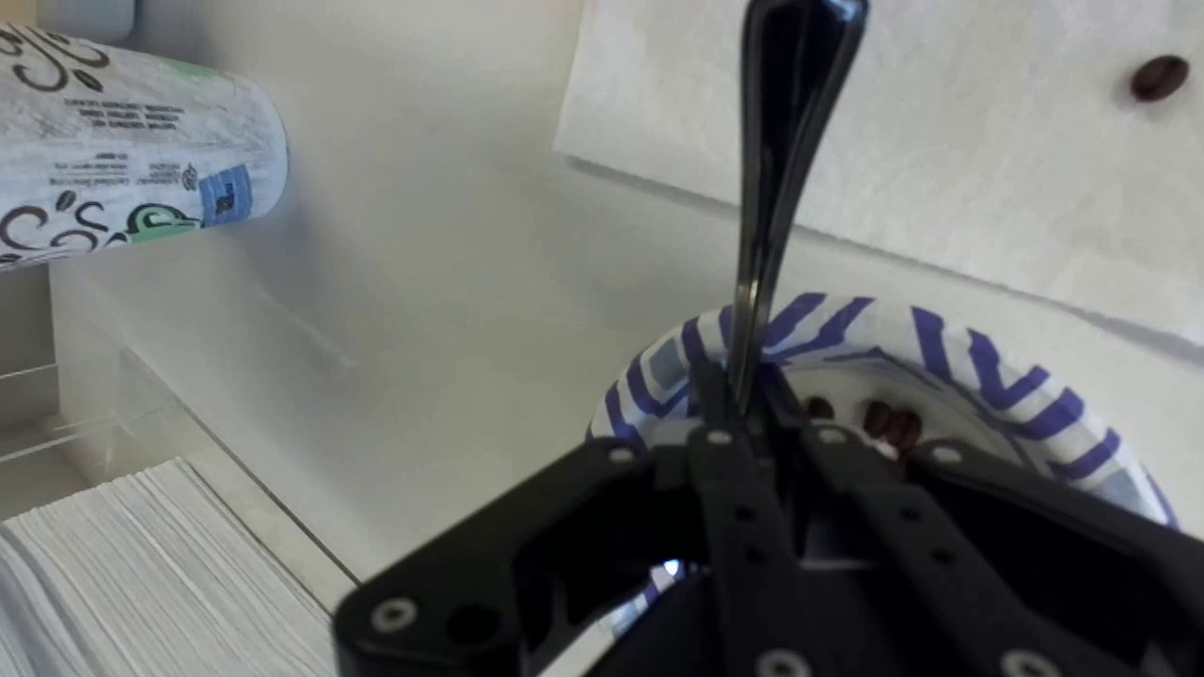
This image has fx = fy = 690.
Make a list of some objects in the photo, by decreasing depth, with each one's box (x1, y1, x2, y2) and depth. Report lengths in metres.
- white paper stack: [0, 461, 335, 677], 0.317 m
- white paper cup: [0, 24, 287, 270], 0.220 m
- brown coffee bean: [863, 401, 892, 439], 0.189 m
- brown coffee bean: [883, 411, 908, 449], 0.187 m
- white paper towel: [556, 0, 1204, 343], 0.162 m
- blue and white bowl: [588, 293, 1178, 527], 0.158 m
- brown coffee bean: [1130, 55, 1190, 102], 0.144 m

